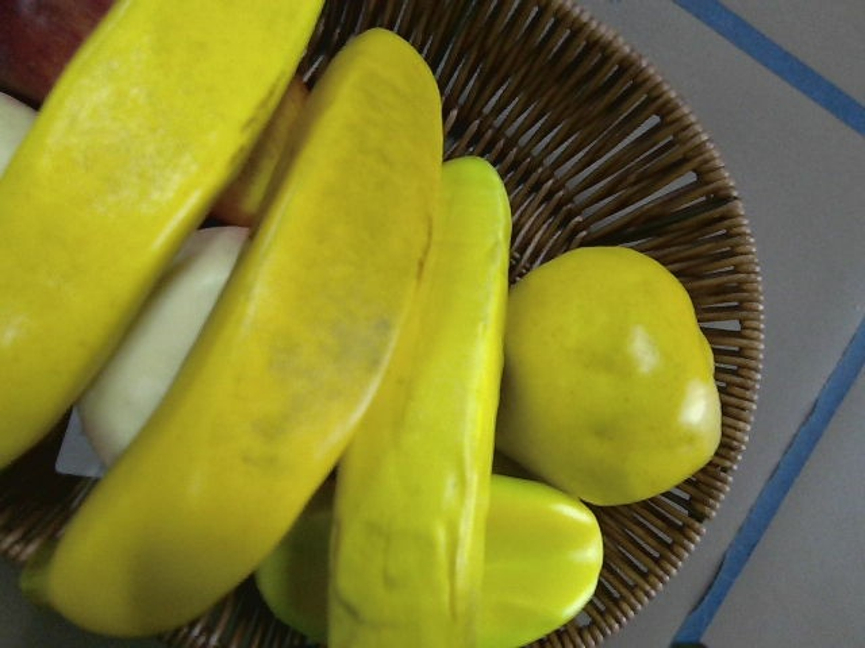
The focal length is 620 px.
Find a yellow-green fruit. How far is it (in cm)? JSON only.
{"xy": [611, 411], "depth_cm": 16.0}
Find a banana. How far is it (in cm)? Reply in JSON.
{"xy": [149, 122], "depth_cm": 12.4}
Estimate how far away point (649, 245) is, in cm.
22.0
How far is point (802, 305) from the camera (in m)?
0.250
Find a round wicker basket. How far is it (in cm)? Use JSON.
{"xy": [604, 161], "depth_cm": 21.9}
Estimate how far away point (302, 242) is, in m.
0.129
